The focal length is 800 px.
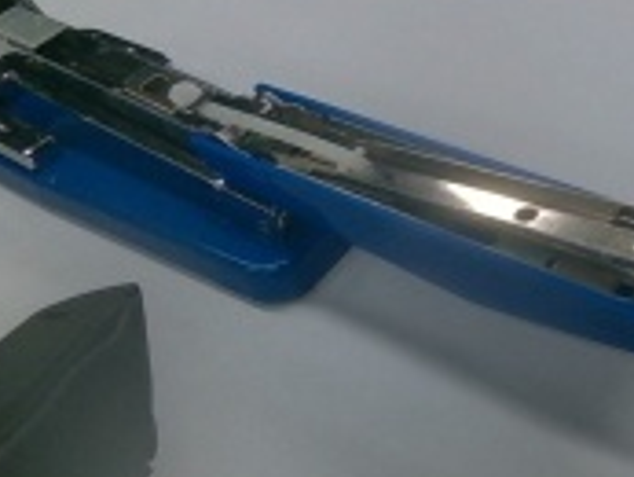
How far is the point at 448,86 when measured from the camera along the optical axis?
0.787 feet

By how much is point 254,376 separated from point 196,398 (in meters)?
0.013

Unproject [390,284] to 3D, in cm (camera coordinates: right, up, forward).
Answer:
(1.8, -1.1, 18.8)

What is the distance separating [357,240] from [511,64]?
103mm

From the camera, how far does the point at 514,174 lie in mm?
155

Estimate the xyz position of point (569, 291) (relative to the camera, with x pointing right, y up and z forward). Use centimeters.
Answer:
(4.5, -0.9, 13.6)

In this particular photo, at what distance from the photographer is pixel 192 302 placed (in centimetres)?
19.6

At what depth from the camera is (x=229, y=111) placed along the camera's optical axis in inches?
7.69

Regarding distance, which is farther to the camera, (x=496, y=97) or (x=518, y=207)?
(x=496, y=97)

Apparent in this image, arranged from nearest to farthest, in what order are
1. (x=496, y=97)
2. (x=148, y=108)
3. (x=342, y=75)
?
(x=148, y=108), (x=496, y=97), (x=342, y=75)

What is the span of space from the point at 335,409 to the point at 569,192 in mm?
66

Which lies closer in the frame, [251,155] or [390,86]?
[251,155]

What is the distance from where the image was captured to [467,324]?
17.6 cm

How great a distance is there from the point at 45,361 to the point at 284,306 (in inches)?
4.46

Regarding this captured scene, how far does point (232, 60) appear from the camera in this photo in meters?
0.270

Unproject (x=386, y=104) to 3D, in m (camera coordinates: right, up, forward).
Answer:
(0.021, 0.040, 0.238)

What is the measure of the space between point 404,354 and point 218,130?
2.67 inches

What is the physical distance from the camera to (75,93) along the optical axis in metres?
0.223

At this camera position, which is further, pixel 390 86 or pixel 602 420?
pixel 390 86

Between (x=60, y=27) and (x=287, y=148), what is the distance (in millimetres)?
90

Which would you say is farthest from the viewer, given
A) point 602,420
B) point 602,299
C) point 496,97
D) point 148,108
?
point 496,97

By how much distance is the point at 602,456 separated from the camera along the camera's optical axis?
0.482 feet

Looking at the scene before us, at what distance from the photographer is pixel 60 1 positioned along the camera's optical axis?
319 mm
